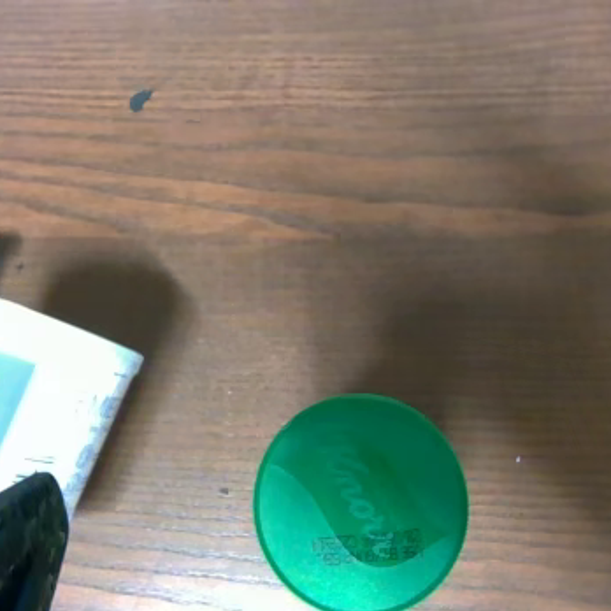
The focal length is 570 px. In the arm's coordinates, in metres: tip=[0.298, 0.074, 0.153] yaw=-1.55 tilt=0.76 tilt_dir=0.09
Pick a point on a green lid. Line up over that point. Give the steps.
Green lid: at (362, 503)
Spot straight below the gripper: (354, 516)
Error right in the picture ≈ 0.002 m
Error up in the picture ≈ 0.003 m
Picture right, in the arm's axes = (cos(yaw), sin(yaw)) = (cos(-1.55), sin(-1.55)) = (0.021, -1.000)
Picture up, in the arm's axes = (-sin(yaw), cos(yaw)) = (1.000, 0.021)
Move = error right × picture right + error up × picture up = 0.002 × (0.021, -1.000) + 0.003 × (1.000, 0.021) = (0.003, -0.002) m
Goal = tip + move = (0.298, 0.074) + (0.003, -0.002) = (0.301, 0.072) m
Length of the move = √(0.003² + (-0.002)²) = 0.004 m
Already lined up (within 0.02 m)? 0.004 < 0.02, so yes
